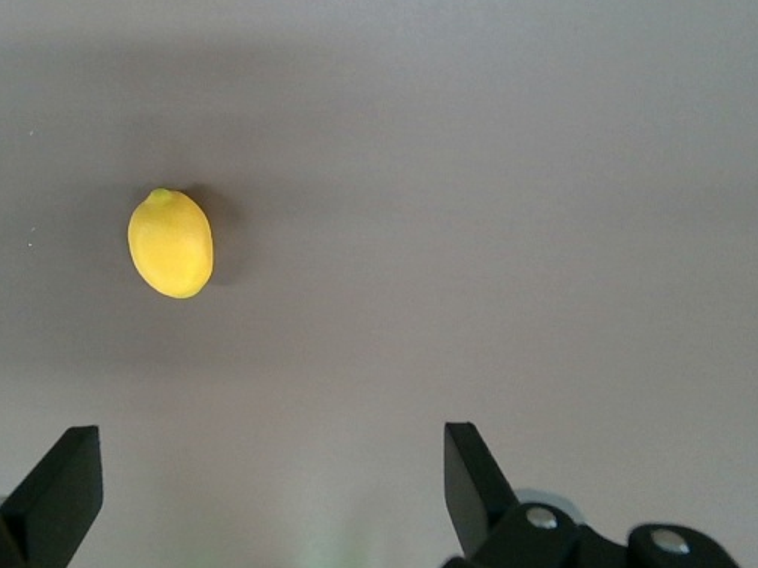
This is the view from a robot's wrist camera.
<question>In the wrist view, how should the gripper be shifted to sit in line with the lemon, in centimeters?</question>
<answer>left 9.4, up 1.9</answer>
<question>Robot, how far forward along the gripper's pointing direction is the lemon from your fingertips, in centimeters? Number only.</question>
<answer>27.9</answer>
